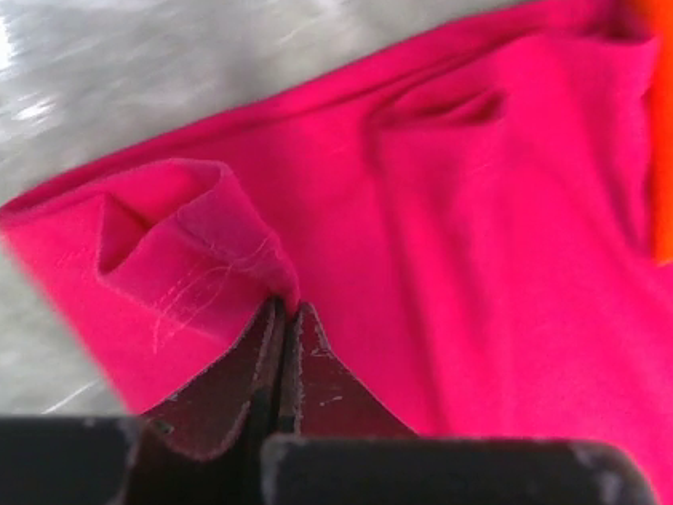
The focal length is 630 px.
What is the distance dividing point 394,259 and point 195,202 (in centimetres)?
6.8

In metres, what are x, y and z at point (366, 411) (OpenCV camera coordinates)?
(0.004, 0.021, 0.083)

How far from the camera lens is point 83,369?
0.20 metres

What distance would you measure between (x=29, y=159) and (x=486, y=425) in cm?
17.6

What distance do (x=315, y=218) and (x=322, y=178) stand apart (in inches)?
0.49

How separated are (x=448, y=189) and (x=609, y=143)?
0.158ft

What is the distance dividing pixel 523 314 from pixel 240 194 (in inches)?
4.22

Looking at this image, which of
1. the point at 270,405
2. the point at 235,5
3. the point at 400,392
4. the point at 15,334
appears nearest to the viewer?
the point at 270,405

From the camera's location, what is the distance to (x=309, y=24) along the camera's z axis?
6.48 inches

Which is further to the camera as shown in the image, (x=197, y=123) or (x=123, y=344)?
(x=123, y=344)

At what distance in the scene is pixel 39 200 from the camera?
17.0 cm

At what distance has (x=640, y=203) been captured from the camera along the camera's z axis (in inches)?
7.70

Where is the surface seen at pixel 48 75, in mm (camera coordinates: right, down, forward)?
(-74, -45, 156)

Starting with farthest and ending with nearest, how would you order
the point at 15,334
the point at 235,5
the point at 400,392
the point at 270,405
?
the point at 400,392, the point at 15,334, the point at 235,5, the point at 270,405

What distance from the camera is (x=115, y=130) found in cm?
16.6

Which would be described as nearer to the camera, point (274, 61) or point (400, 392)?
point (274, 61)

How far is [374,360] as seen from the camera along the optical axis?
0.22 m

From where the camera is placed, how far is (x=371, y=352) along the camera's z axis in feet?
0.70

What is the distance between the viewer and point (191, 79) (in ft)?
0.54

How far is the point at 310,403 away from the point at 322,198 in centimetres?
10.6

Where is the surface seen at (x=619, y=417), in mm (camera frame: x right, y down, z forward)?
(110, 64, 246)

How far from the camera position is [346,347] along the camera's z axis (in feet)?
0.69

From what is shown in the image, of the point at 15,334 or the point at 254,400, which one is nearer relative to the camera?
the point at 254,400
